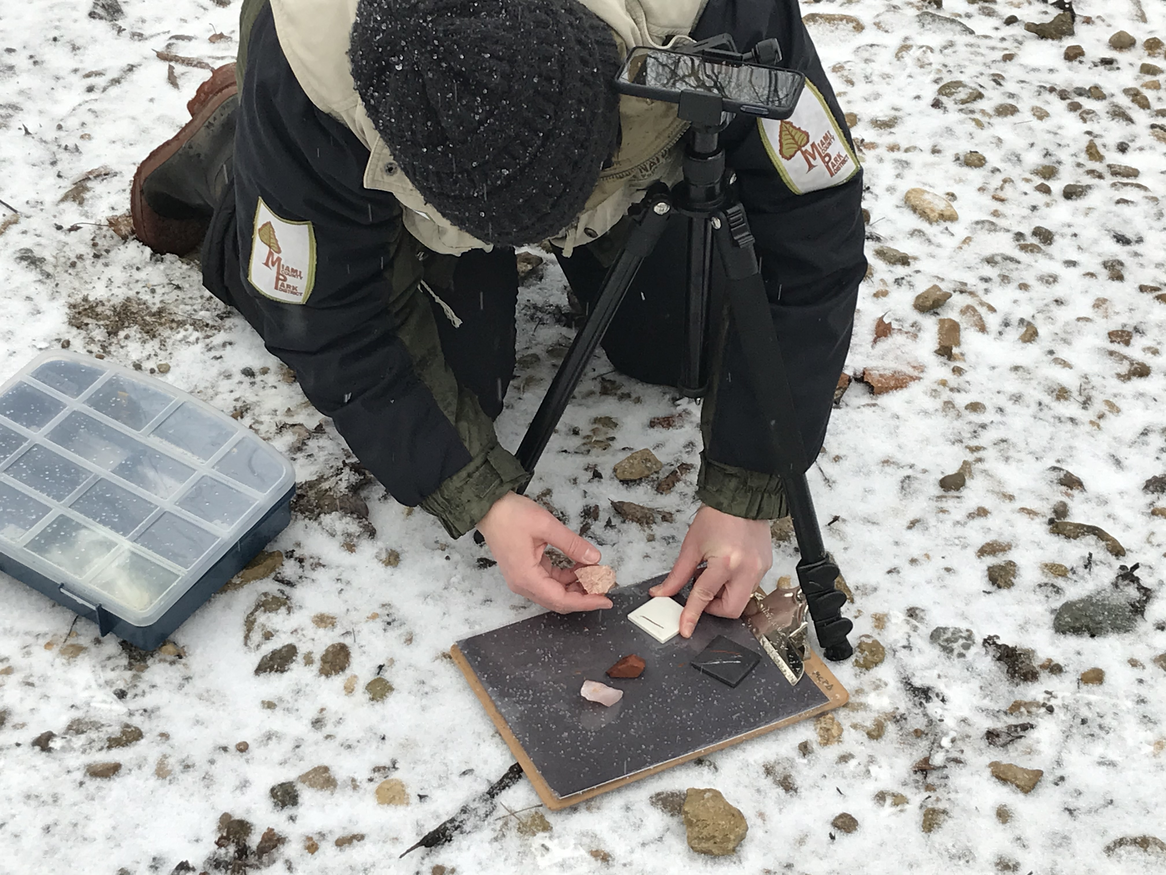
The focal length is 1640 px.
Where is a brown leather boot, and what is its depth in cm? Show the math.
Pixel: (188, 172)
Opposite edges: (153, 248), (232, 64)
Size in pixels = √((232 - 153)² + (248 - 64)²) = 200 px
Real size ≈ 24.6 cm
Distance from the camera = focal length · real size / size in pixels = 1640 · 24.6 / 200 = 201.7 cm
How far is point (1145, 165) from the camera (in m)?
2.281
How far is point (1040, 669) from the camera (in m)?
1.646
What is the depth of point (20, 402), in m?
1.804
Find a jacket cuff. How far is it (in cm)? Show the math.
Pixel: (475, 489)
Opposite edges: (437, 518), (514, 457)
Size in pixels = √((514 - 437)² + (518 - 457)²) = 98 px
Real size ≈ 9.8 cm
Distance from the camera = focal length · real size / size in pixels = 1640 · 9.8 / 98 = 164.0 cm
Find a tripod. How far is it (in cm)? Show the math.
Pixel: (750, 324)
Opposite edges: (684, 91), (829, 656)
Size in pixels = √((829 - 684)² + (656 - 91)²) = 583 px
Real size ≈ 52.5 cm
Distance from the camera = focal length · real size / size in pixels = 1640 · 52.5 / 583 = 147.7 cm
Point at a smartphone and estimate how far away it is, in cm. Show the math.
Pixel: (711, 81)
Opposite edges: (621, 69), (800, 95)
Size in pixels = √((800 - 621)² + (95 - 69)²) = 181 px
Real size ≈ 14.2 cm
Distance from the camera = focal length · real size / size in pixels = 1640 · 14.2 / 181 = 128.7 cm
